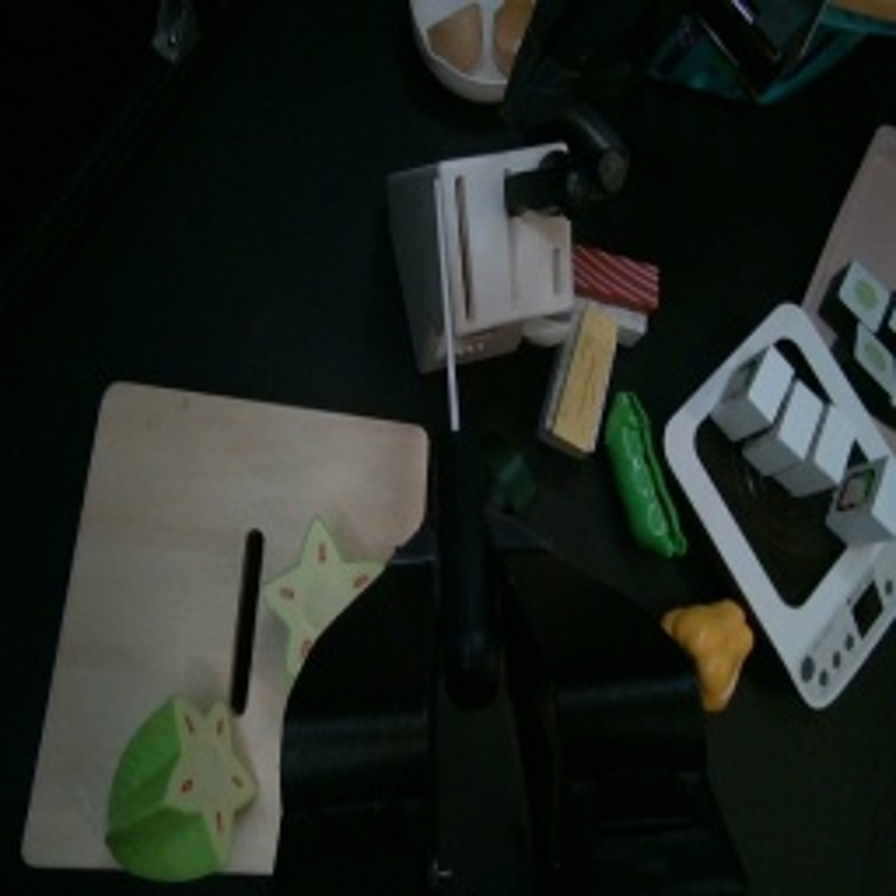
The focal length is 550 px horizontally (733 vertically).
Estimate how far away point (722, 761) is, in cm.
34.5
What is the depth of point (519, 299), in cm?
27.4
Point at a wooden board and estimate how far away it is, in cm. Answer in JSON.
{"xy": [211, 526], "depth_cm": 22.9}
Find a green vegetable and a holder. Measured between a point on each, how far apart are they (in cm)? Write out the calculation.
Green vegetable: at (635, 474), depth: about 34.9 cm
Holder: at (488, 239), depth: about 26.4 cm
Difference in the image plane: about 13.2 cm
Depth difference = 34.9 - 26.4 = 8.5 cm
Distance = sqrt(difference in the image plane^2 + depth difference^2) = sqrt(13.2^2 + 8.5^2) = 15.7 cm
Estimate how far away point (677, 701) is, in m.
0.072
